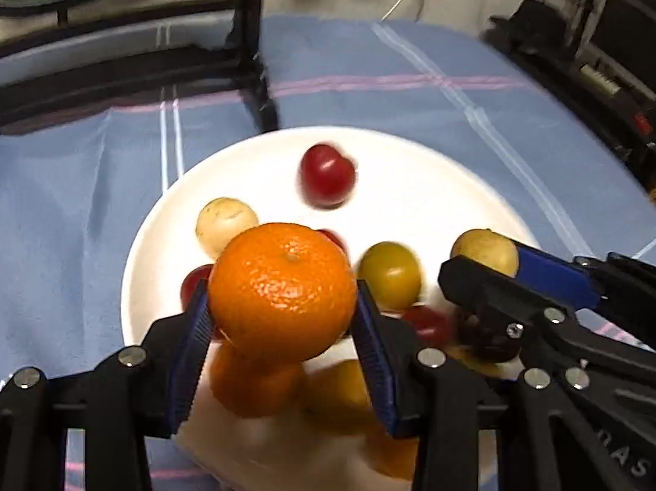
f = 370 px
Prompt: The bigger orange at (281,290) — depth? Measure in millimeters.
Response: Looks like 96 mm.

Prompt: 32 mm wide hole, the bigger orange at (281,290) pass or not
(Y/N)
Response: N

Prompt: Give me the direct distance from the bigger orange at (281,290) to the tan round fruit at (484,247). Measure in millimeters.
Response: Somewhere around 79 mm.

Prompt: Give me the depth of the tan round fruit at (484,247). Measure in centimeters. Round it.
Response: It's about 12 cm away.

